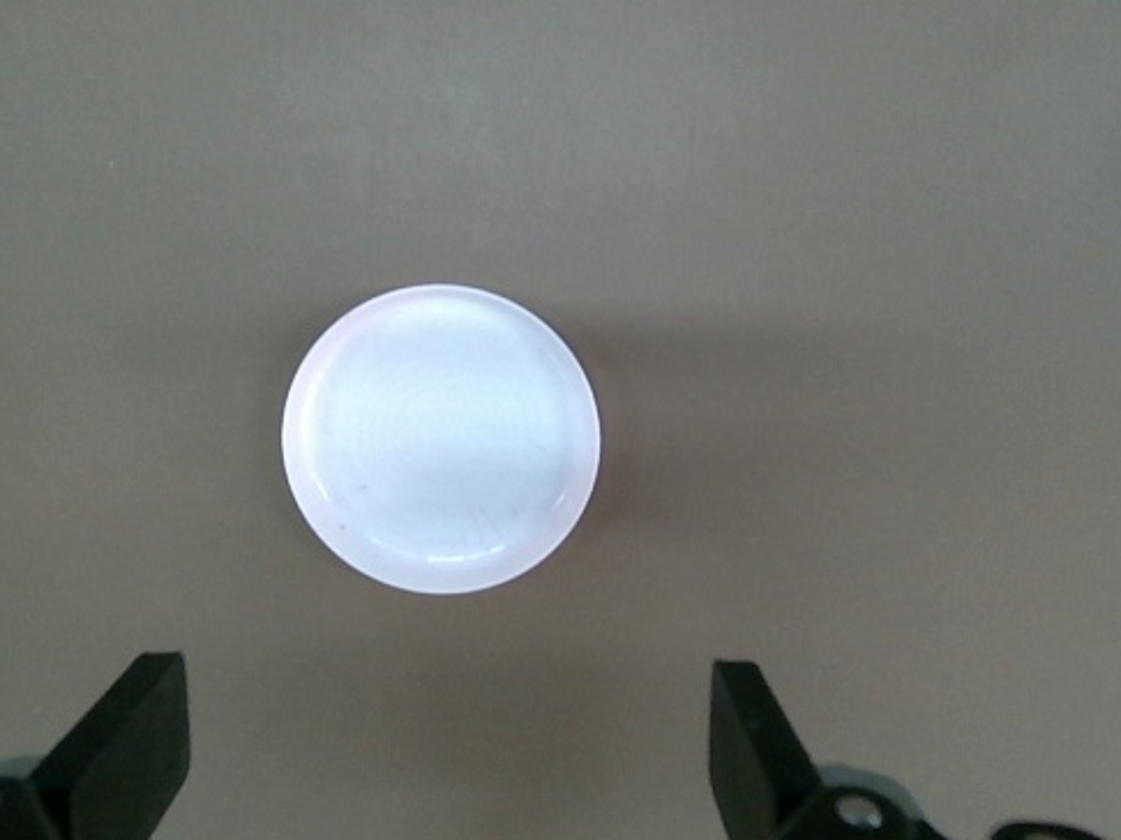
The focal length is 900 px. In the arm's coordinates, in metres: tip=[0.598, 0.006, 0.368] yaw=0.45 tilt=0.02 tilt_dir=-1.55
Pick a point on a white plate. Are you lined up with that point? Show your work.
White plate: pixel (441, 409)
Where the gripper would land: (497, 372)
Gap right in the picture ≈ -0.034 m
Gap up in the picture ≈ -0.021 m
Picture right, in the arm's axes = (cos(yaw), sin(yaw)) = (cos(0.45), sin(0.45)) = (0.900, 0.435)
Picture up, in the arm's axes = (-sin(yaw), cos(yaw)) = (-0.435, 0.900)
Move = gap right * picture right + gap up * picture up = -0.034 * (0.900, 0.435) + (-0.021) * (-0.435, 0.900) = (-0.021, -0.034) m
Target = tip + move = (0.598, 0.006) + (-0.021, -0.034) = (0.577, -0.028) m
Distance to move = sqrt((-0.021)^2 + (-0.034)^2) = 0.040 m
Lined up (within 0.02 m)? 0.040 >= 0.02, so no
